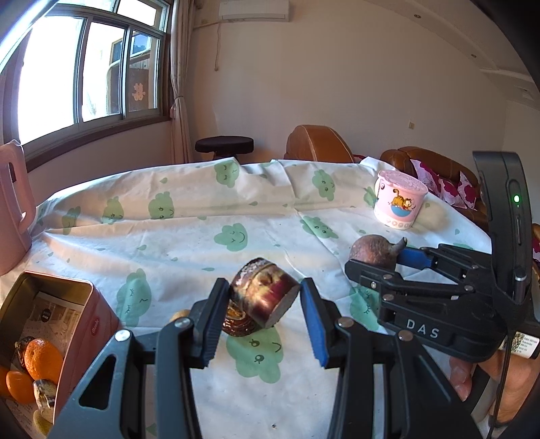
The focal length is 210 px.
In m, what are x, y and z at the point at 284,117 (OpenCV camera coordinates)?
(0.227, -1.290, 2.075)

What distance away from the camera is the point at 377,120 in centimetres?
195.7

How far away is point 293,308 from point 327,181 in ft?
0.86

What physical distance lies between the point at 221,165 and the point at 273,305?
0.30 metres

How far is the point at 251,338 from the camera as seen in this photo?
15.4 centimetres

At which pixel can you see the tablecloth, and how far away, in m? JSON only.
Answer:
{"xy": [203, 236], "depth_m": 0.268}

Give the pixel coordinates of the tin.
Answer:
(84, 324)

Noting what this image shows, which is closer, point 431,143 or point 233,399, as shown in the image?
point 233,399

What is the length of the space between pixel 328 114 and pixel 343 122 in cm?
19.2

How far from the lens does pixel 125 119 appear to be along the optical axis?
1.25 meters

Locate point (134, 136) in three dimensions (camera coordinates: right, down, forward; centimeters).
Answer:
(-108.3, -79.6, 134.9)

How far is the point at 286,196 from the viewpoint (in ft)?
1.11

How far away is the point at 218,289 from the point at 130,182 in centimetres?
30.5

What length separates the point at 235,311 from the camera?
0.499ft

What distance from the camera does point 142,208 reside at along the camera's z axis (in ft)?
0.95

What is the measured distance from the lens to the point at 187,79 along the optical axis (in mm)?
1829

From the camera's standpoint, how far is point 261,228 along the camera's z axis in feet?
0.96

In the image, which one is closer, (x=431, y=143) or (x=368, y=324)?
(x=368, y=324)

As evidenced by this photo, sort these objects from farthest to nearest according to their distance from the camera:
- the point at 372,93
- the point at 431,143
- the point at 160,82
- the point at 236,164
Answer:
1. the point at 431,143
2. the point at 372,93
3. the point at 160,82
4. the point at 236,164
